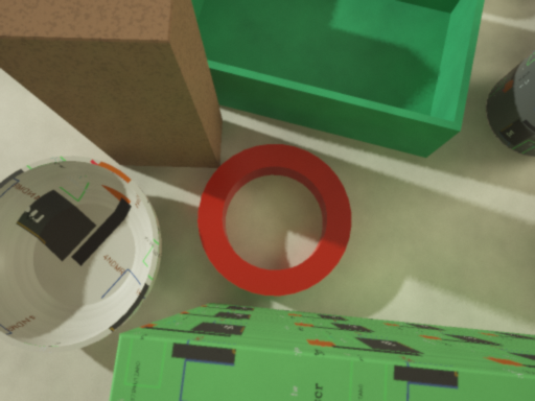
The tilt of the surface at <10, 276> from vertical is 49 deg.
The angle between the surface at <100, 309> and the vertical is 56 deg.
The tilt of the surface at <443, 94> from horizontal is 90 deg.
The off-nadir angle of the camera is 12 deg.
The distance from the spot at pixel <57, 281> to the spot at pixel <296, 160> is 0.200 metres.
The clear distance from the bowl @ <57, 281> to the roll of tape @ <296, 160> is 0.026 metres.
